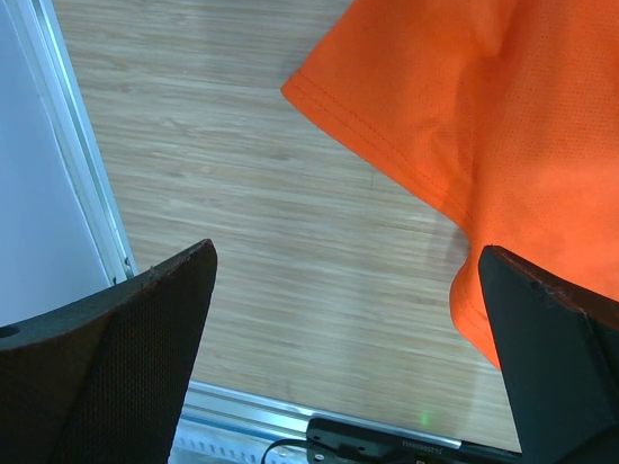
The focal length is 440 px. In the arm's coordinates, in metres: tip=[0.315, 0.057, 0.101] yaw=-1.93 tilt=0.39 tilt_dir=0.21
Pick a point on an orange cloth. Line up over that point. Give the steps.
Orange cloth: pixel (521, 70)
Spot straight below the gripper: (388, 145)
Gap right in the picture ≈ 0.054 m
Gap up in the picture ≈ 0.046 m
Picture right, in the arm's axes = (cos(yaw), sin(yaw)) = (cos(-1.93), sin(-1.93)) = (-0.352, -0.936)
Picture up, in the arm's axes = (-sin(yaw), cos(yaw)) = (0.936, -0.352)
Move = gap right · picture right + gap up · picture up = 0.054 · (-0.352, -0.936) + 0.046 · (0.936, -0.352) = (0.024, -0.067) m
New position = tip + move = (0.315, 0.057) + (0.024, -0.067) = (0.339, -0.010) m
Distance to move = √(0.024² + (-0.067)²) = 0.071 m
Lined up before the move (within 0.02 m)? 0.071 ≥ 0.02, so no
